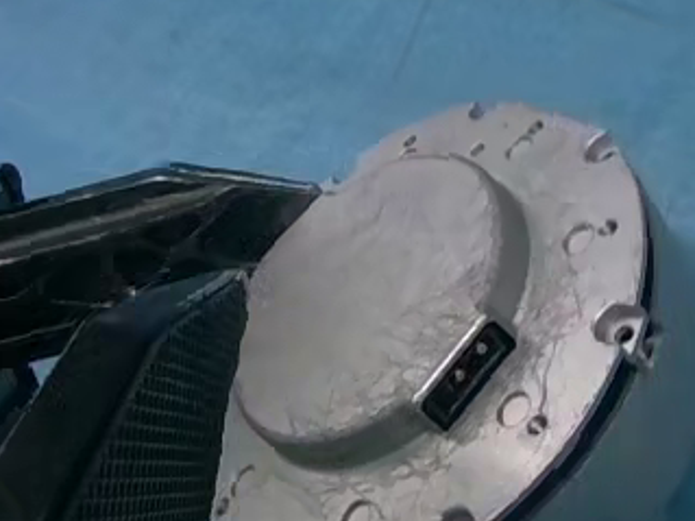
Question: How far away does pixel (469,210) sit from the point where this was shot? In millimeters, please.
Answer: 132mm.

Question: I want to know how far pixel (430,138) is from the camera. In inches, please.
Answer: 6.1in.

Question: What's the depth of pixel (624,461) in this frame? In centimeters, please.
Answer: 12.0cm.

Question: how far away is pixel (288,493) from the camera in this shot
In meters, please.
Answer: 0.138m.

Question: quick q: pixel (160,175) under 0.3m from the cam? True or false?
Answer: True.

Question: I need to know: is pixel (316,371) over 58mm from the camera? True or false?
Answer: True.

